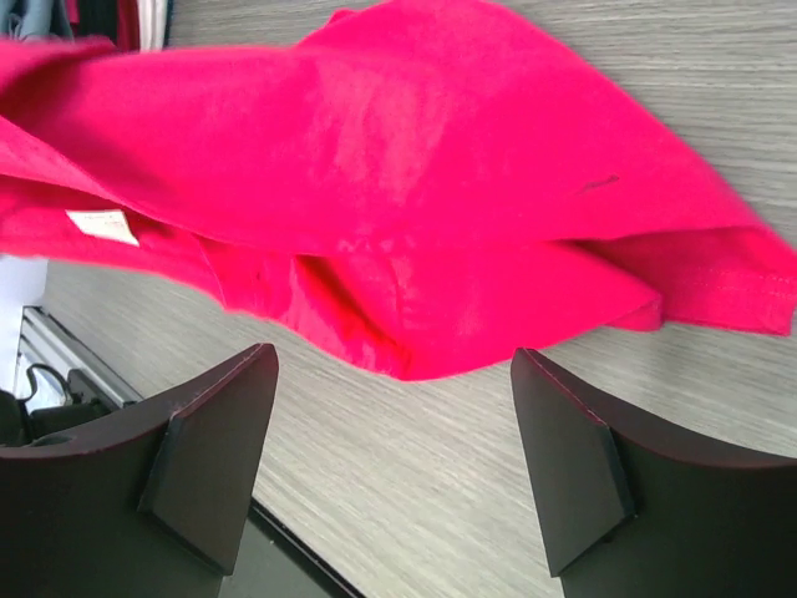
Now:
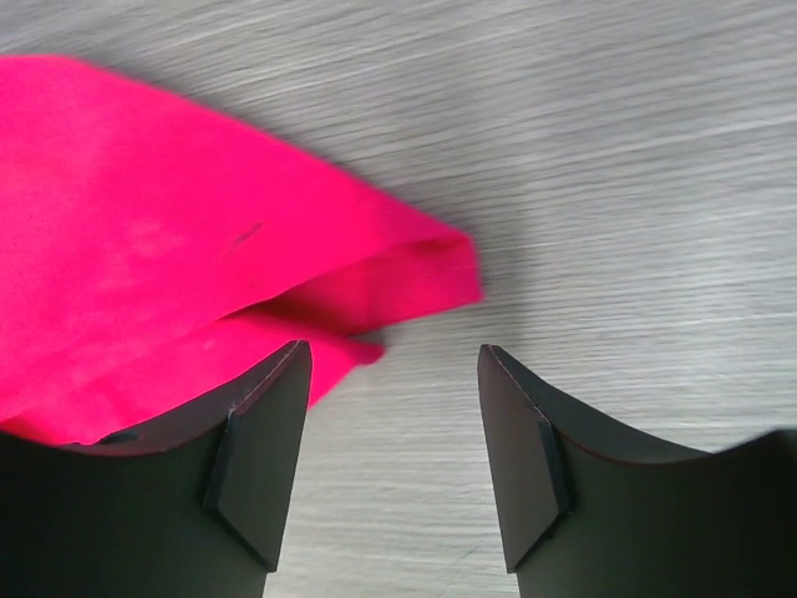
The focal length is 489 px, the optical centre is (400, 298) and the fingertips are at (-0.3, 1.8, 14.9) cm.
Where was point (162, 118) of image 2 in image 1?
[566, 71]
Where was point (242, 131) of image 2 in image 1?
[627, 100]
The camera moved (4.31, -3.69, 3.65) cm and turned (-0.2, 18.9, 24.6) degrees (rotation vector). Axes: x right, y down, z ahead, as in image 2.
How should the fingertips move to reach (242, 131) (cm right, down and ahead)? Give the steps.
Match in image 1: (627, 100)
Lens distortion: small
Without the rotation = (627, 100) rotated by (0.2, -18.9, -24.6) degrees = (362, 71)
Shift in x = 362 - 242 = 120 px
Pixels from centre = 362 - 400 = -38 px
Depth = (focal length * move right - pixels from centre * move ahead) / shift = (489 * 4.31 - (-38) * 3.65) / 120 = (2107.59 - (-138.7)) / 120 = 2246.29 / 120 = 18.7 cm
Right of the camera = (x - centre x) * depth / focal length = (242 - 400) * 18.7 / 489 = -6.0 cm
Down from the camera = (y - centre y) * depth / focal length = (131 - 298) * 18.7 / 489 = -6.4 cm
Offset = (right, down, depth) - fingertips = (-6.0, -6.4, 18.7) - (-0.3, 1.8, 14.9) = (-5.7, -8.2, 3.8) cm
Between the fingers? no
